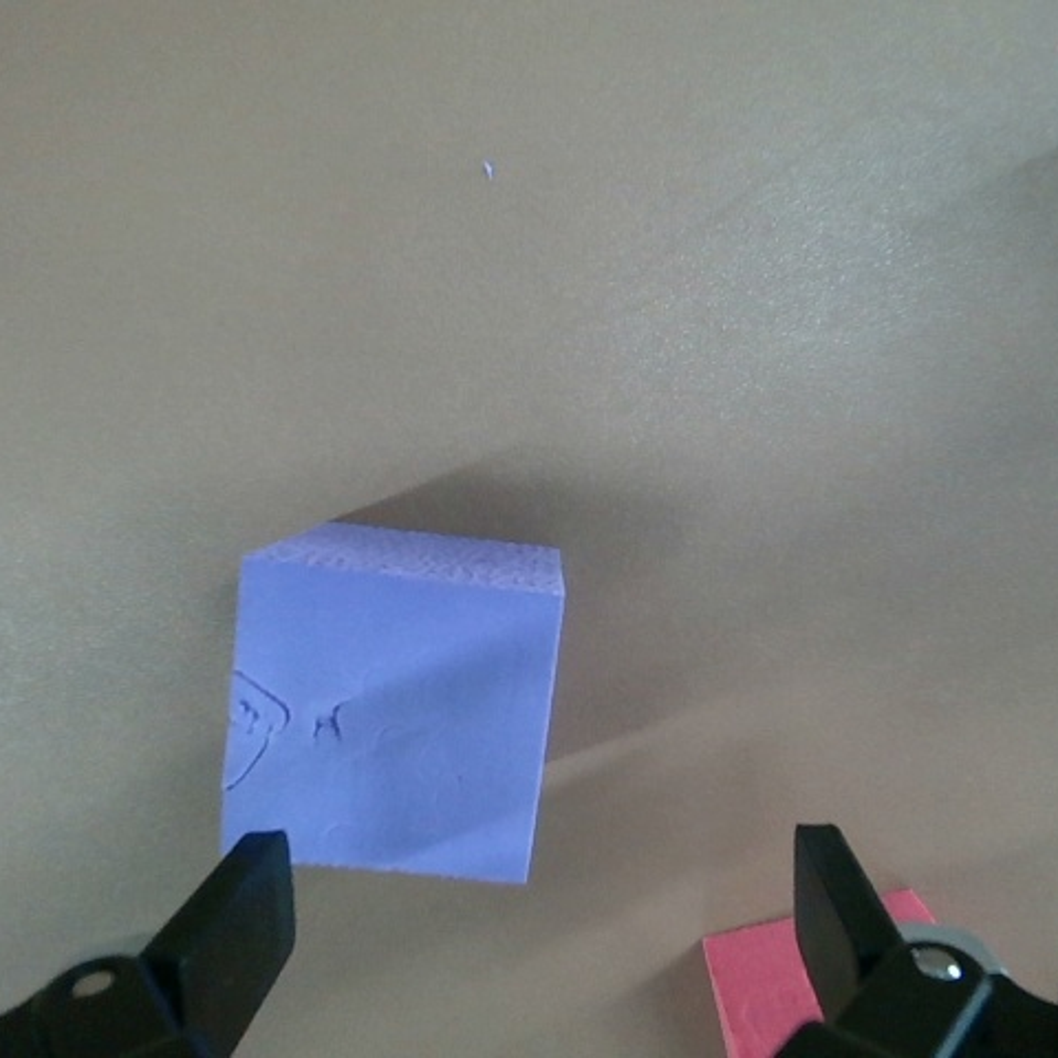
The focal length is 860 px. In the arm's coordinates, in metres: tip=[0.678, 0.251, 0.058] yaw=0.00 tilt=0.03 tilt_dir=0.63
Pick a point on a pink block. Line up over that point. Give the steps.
Pink block: at (763, 992)
Going straight down, the gripper lands at: (544, 837)
Error right in the picture ≈ 0.052 m
Error up in the picture ≈ -0.057 m
Picture right, in the arm's axes = (cos(yaw), sin(yaw)) = (cos(0.00), sin(0.00)) = (1.000, 0.000)
Picture up, in the arm's axes = (-sin(yaw), cos(yaw)) = (0.000, 1.000)
Move = error right · picture right + error up · picture up = 0.052 · (1.000, 0.000) + (-0.057) · (0.000, 1.000) = (0.052, -0.057) m
New position = tip + move = (0.678, 0.251) + (0.052, -0.057) = (0.730, 0.194) m
Length of the move = √(0.052² + (-0.057)²) = 0.077 m
Lined up to begin with (within 0.02 m)? 0.077 ≥ 0.02, so no
